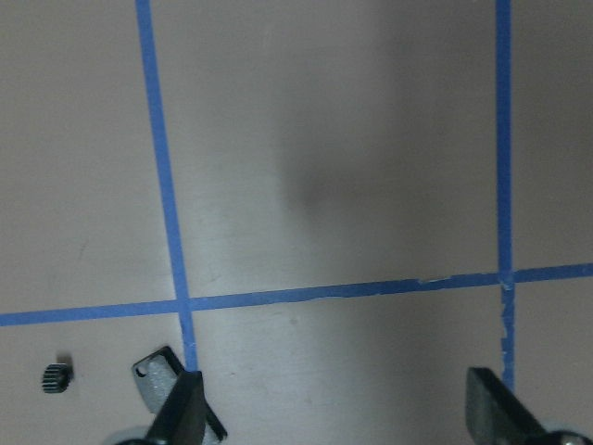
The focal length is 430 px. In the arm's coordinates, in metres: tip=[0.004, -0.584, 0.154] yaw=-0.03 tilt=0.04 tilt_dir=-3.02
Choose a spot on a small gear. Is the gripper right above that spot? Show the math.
Small gear: pixel (58, 373)
Where the gripper would land: (325, 275)
Error right in the picture ≈ -0.208 m
Error up in the picture ≈ -0.072 m
Picture right, in the arm's axes = (cos(yaw), sin(yaw)) = (cos(-0.03), sin(-0.03)) = (1.000, -0.030)
Picture up, in the arm's axes = (-sin(yaw), cos(yaw)) = (0.030, 1.000)
Move = error right * picture right + error up * picture up = -0.208 * (1.000, -0.030) + (-0.072) * (0.030, 1.000) = (-0.210, -0.066) m
New position = tip + move = (0.004, -0.584) + (-0.210, -0.066) = (-0.206, -0.650) m
Distance to move = sqrt((-0.210)^2 + (-0.066)^2) = 0.220 m
Lined up (within 0.02 m)? 0.220 >= 0.02, so no
